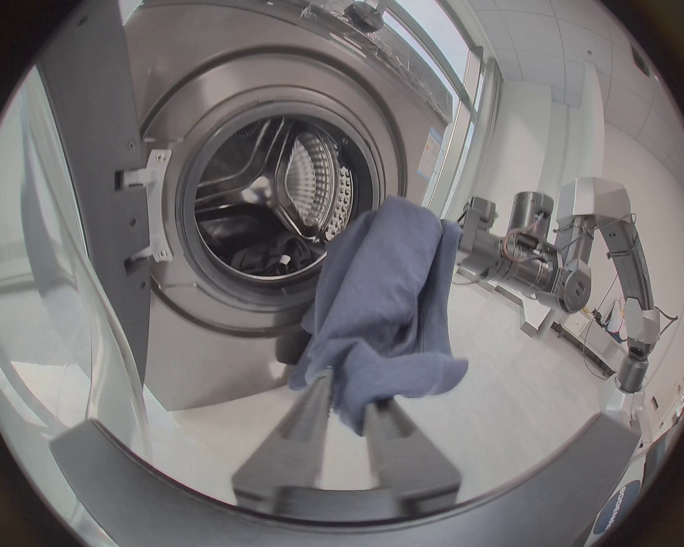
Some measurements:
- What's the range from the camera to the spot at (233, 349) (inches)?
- Around 11.5 in
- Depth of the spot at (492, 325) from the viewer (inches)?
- Around 44.6 in
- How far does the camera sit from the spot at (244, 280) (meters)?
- Around 0.306 m
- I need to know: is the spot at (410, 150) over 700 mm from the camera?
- No
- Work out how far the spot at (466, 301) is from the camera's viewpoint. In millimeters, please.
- Around 1408 mm
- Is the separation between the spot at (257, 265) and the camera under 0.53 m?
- Yes
